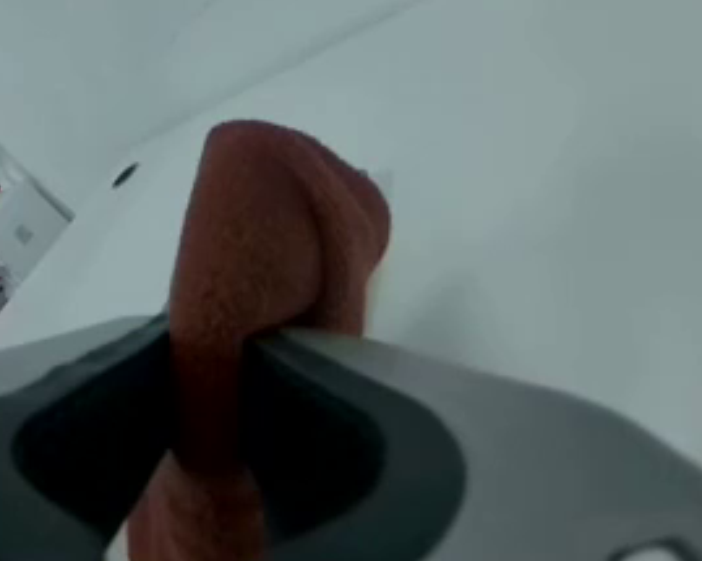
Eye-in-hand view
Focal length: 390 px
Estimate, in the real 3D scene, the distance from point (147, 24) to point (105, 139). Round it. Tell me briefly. A string stretched from point (147, 24) to point (105, 139) would measure 0.40 m.
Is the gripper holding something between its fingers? Yes, something is pinched between its fingers.
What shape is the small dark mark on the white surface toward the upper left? A thin oval
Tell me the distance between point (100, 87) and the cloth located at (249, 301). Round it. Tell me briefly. The 3D distance between point (100, 87) and the cloth located at (249, 301) comes to 0.81 m.
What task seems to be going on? Picking up or moving a cloth
